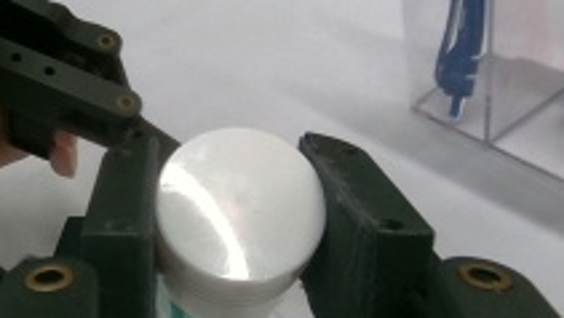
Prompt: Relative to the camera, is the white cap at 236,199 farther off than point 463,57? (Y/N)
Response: N

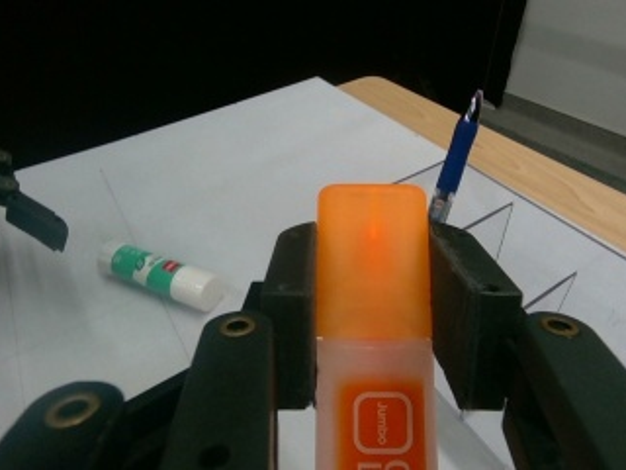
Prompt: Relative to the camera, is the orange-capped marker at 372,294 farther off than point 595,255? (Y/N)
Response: N

